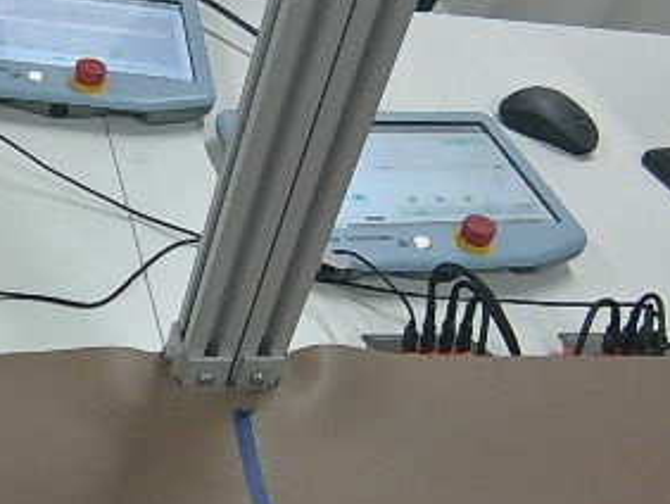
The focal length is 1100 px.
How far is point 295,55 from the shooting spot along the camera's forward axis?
0.514 meters

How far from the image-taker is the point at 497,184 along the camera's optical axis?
41.91 inches

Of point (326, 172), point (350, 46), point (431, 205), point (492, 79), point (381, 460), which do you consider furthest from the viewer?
point (492, 79)

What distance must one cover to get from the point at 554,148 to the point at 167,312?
535mm

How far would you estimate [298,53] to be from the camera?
1.687ft

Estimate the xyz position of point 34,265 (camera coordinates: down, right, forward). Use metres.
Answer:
(0.010, -0.235, 0.845)

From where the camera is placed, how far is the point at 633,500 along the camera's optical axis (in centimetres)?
68.1

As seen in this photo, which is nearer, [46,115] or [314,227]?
[314,227]

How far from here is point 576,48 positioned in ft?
4.691

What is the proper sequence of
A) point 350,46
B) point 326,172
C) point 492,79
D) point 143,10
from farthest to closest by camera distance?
1. point 492,79
2. point 143,10
3. point 326,172
4. point 350,46

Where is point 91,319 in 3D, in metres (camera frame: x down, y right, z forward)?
(0.051, -0.183, 0.817)

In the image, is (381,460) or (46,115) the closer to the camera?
(381,460)

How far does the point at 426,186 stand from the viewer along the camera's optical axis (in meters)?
1.033

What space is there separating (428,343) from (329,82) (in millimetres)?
354

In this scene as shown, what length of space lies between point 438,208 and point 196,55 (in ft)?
0.963

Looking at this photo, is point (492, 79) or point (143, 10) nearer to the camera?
point (143, 10)

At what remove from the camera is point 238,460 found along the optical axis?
2.001ft

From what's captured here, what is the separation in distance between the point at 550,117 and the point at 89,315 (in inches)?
23.42

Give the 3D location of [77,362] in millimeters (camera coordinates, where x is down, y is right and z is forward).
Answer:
(64, -149, 627)

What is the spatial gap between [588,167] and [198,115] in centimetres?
42.1

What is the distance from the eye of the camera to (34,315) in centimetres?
80.2

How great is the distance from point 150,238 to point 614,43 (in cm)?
79.6

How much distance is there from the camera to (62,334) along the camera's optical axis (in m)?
0.795
